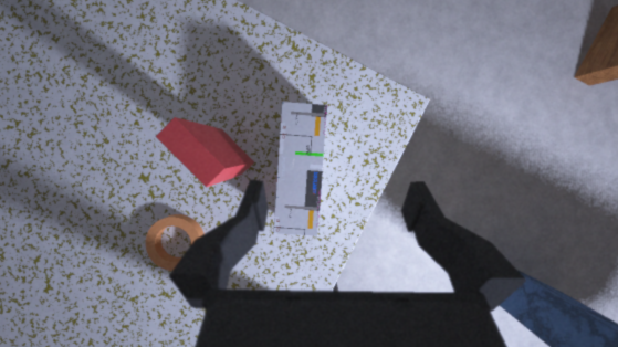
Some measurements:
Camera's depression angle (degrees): 85
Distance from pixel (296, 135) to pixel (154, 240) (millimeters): 376
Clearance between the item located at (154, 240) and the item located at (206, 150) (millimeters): 142
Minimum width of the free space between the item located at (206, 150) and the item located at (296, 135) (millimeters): 62
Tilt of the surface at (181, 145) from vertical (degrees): 90
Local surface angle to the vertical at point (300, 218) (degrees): 90
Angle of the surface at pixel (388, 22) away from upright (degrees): 90
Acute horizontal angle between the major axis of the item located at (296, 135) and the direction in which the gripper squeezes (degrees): 86
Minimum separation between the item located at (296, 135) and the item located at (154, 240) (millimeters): 169
